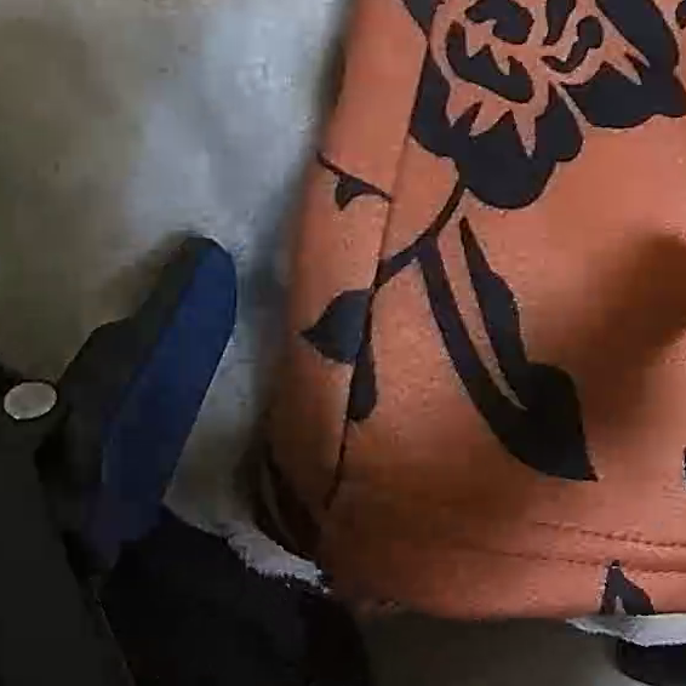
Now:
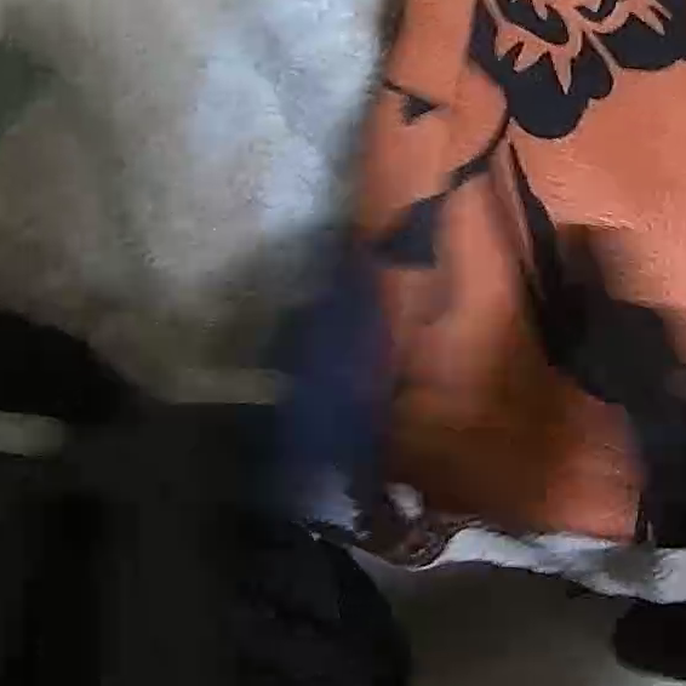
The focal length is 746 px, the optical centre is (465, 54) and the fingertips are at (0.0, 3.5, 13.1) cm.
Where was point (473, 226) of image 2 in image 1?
[416, 314]
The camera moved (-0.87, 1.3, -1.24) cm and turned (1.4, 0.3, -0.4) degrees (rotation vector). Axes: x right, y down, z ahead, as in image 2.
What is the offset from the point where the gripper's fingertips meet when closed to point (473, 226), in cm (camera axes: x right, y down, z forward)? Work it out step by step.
Same point in image 1: (416, 314)
Lens distortion: small
Without the rotation = (416, 314) rotated by (-1.4, -0.3, 0.4) degrees = (410, 334)
Shift in y = 334 - 226 = 108 px
Pixels from centre = 334 - 54 = 280 px
Depth = (focal length * move down - pixels from centre * move ahead) / shift = (746 * 1.3 - 280 * (-1.24)) / 108 = (969.8 - (-347.2)) / 108 = 1317 / 108 = 12.2 cm
Right of the camera = (x - centre x) * depth / focal length = (473 - 465) * 12.2 / 746 = 0.1 cm
Down from the camera = (y - centre y) * depth / focal length = (226 - 54) * 12.2 / 746 = 2.8 cm
From the fingertips = (right, down, depth) - fingertips = (0.1, 2.8, 12.2) - (0.0, 3.5, 13.1) = (0.1, -0.7, -0.9) cm
Between the fingers? yes
